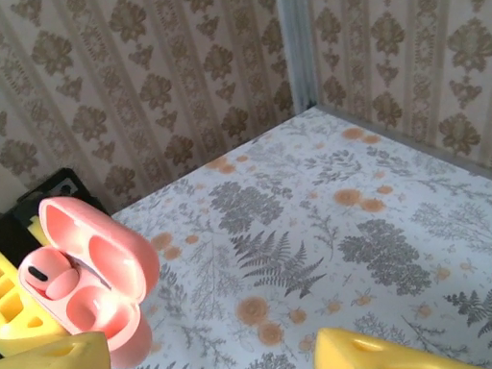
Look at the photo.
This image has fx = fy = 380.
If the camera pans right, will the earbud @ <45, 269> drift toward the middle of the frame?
no
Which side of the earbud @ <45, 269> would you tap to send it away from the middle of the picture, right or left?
right
